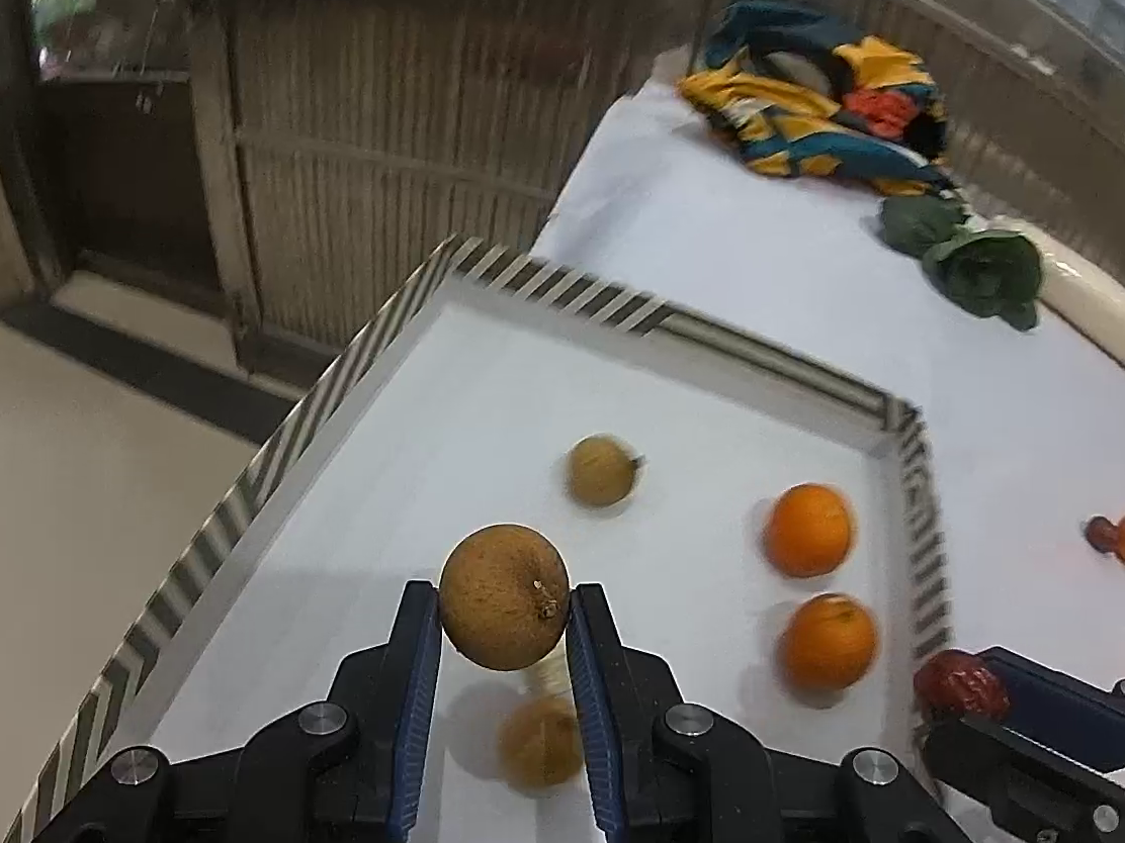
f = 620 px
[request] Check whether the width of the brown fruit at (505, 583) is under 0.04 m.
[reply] Yes
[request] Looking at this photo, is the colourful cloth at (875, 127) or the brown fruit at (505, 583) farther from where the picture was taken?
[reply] The colourful cloth
